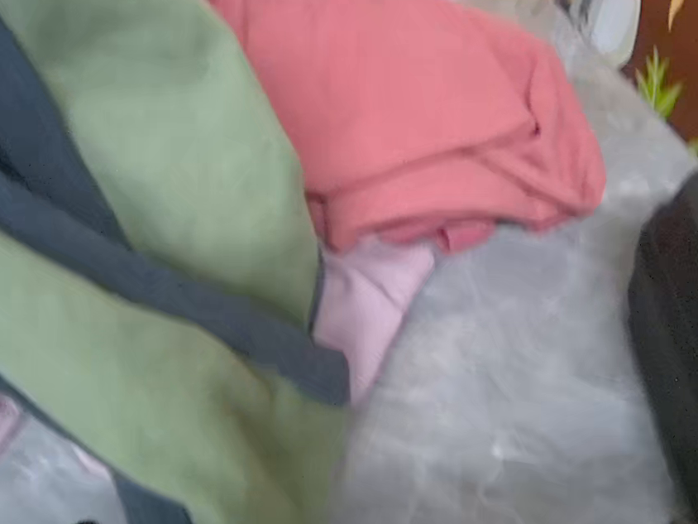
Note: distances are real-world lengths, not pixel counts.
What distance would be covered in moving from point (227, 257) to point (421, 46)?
0.446ft

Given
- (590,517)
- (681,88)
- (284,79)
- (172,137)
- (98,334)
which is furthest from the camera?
(681,88)

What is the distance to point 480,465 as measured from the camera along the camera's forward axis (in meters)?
0.19

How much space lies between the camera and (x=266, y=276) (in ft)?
0.53

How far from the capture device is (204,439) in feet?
0.36

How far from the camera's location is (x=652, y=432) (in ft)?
0.65

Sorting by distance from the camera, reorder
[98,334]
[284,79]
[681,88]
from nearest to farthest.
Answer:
[98,334], [284,79], [681,88]

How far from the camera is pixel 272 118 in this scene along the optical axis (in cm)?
15.4

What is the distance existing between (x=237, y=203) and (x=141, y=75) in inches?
1.49

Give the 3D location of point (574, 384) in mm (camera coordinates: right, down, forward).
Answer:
(86, 43, 208)

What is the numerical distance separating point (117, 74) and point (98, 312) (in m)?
0.06

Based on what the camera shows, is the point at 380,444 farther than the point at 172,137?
Yes

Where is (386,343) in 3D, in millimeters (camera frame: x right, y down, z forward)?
(14, 27, 203)

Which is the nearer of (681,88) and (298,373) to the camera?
(298,373)

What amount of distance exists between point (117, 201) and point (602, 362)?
0.595 ft

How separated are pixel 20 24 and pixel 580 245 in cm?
22.8

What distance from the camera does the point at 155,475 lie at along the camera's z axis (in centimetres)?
10.7

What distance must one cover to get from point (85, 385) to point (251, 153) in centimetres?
7.2

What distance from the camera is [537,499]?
0.18m

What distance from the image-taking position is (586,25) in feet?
1.61

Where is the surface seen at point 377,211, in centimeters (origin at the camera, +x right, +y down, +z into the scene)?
(1.1, -1.9, 21.2)

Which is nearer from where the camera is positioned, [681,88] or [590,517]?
[590,517]

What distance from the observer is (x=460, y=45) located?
0.24 meters
